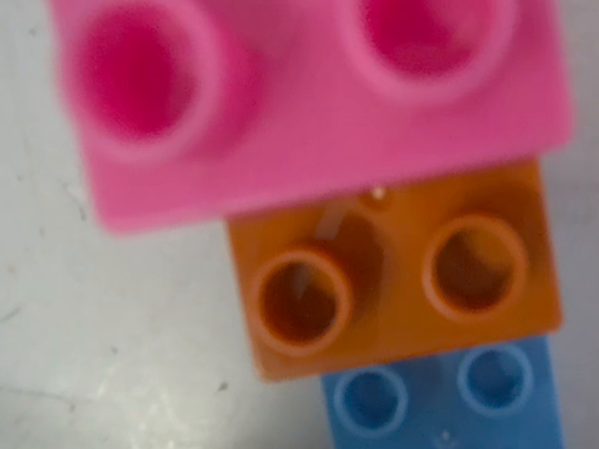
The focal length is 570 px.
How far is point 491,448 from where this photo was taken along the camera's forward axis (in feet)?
0.24

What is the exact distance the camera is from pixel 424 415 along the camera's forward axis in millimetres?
74

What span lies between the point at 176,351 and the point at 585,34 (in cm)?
8.6

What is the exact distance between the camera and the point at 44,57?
0.11 metres

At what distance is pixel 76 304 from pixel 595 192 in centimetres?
9.1

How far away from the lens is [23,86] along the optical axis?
111mm

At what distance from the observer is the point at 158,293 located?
0.11 m

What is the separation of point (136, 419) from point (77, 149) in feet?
0.15

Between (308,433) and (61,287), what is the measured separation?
0.05m

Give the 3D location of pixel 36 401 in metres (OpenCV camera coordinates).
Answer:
(-0.045, 0.030, 0.115)

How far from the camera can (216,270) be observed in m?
0.10

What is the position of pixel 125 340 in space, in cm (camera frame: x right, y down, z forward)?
(-2.9, 2.0, 11.0)

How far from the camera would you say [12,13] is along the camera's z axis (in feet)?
0.36

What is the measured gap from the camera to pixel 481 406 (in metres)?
0.07

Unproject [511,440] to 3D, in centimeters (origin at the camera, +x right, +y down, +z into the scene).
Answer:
(2.9, 2.7, 7.1)

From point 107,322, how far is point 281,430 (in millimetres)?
35

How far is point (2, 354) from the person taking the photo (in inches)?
4.58
